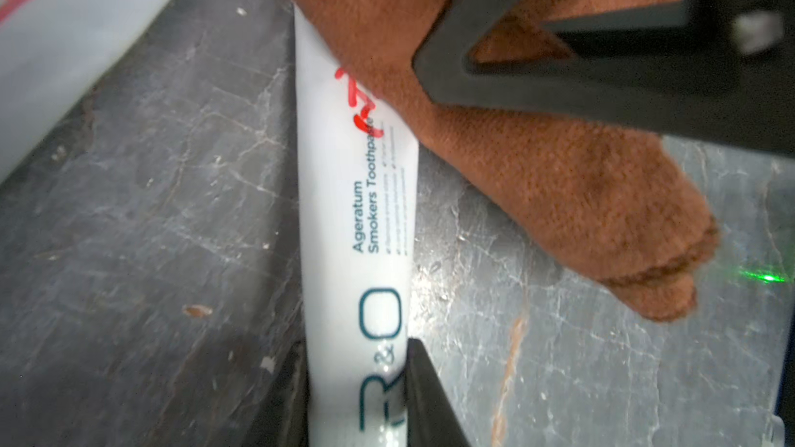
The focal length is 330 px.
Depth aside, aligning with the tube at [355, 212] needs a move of zero centimetres right and four centimetres up.
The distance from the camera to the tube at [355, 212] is nine centimetres.
